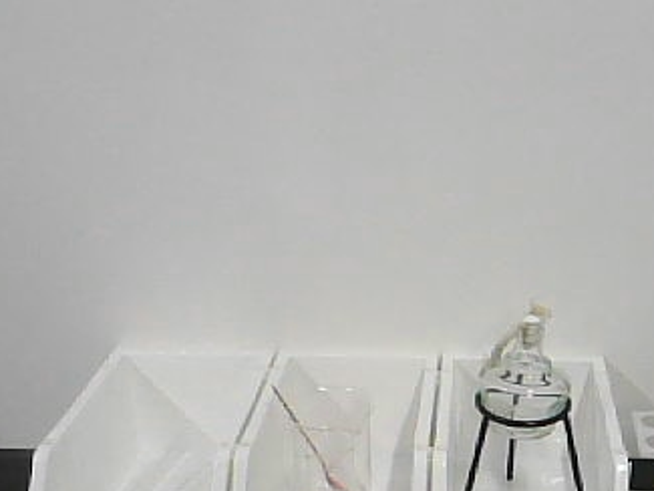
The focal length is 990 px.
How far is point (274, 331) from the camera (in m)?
0.944
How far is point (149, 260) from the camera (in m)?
0.919
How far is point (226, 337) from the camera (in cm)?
94.7
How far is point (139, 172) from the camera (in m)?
0.889
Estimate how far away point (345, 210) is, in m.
0.895
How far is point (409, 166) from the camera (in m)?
0.877
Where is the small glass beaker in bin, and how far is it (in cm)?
(335, 425), 96.4 cm
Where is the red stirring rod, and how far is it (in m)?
(339, 485), 0.922 m
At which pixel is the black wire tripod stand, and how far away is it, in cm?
(564, 419), 95.9 cm
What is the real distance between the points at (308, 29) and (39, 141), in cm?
26.8
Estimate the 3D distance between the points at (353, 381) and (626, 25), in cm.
40.6
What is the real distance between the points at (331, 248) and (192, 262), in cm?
13.0
